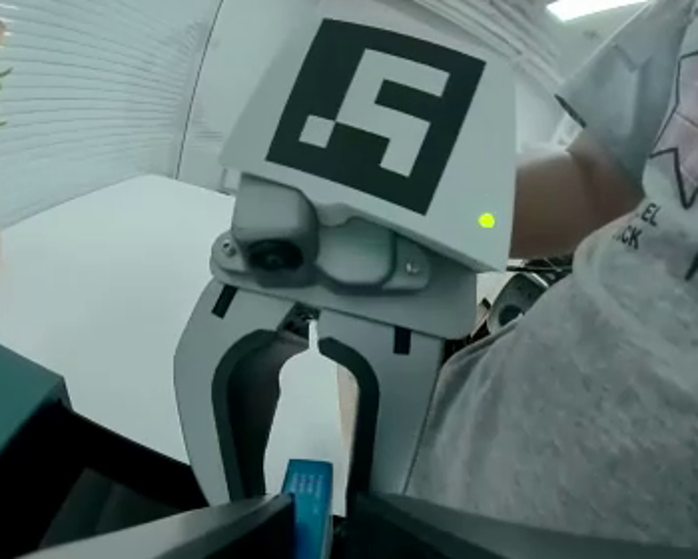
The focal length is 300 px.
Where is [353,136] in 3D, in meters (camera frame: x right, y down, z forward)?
(0.002, -0.055, 0.115)

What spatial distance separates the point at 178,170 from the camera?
3.482 ft

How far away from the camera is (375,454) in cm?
10.8

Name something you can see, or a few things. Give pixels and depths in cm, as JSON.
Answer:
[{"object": "white tabletop", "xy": [94, 274], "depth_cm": 35.2}]

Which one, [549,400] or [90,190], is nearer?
[549,400]

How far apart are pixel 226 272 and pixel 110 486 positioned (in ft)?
0.699

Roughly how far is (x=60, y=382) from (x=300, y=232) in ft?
0.645

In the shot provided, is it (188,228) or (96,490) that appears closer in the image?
(96,490)

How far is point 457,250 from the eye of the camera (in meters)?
0.110

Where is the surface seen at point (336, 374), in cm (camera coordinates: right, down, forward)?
(-1.6, 12.3, 37.7)

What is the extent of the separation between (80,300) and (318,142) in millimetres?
383

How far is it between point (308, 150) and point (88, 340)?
1.069 feet

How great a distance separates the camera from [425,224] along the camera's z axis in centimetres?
11.1

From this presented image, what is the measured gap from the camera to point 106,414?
0.662 ft

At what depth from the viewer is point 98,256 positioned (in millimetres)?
392

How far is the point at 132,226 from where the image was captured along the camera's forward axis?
0.514 meters

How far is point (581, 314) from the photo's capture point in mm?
125

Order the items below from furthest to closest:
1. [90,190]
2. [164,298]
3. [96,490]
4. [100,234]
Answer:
1. [90,190]
2. [100,234]
3. [164,298]
4. [96,490]
